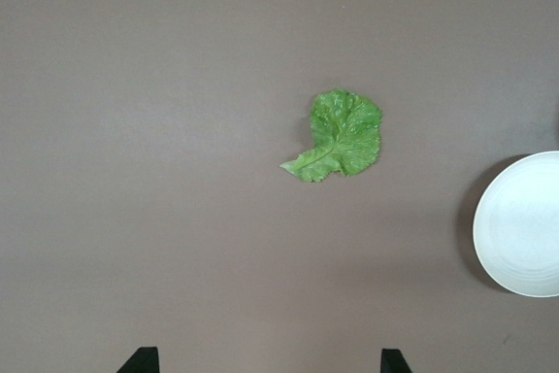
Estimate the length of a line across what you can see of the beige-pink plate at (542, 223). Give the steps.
Actual span ≈ 22.1 cm
Edges: (536, 153), (536, 296)
Span in the image = 296 − 153 = 143 px
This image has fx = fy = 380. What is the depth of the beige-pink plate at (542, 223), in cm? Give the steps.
Depth = focal length × actual span ÷ span in the image = 380 × 22.1 ÷ 143 = 58.7 cm
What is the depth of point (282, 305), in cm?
63.6
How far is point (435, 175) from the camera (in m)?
0.589
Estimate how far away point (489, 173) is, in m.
0.584
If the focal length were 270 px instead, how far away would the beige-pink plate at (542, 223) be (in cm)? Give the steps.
Depth = focal length × actual span ÷ span in the image = 270 × 22.1 ÷ 143 = 41.7 cm
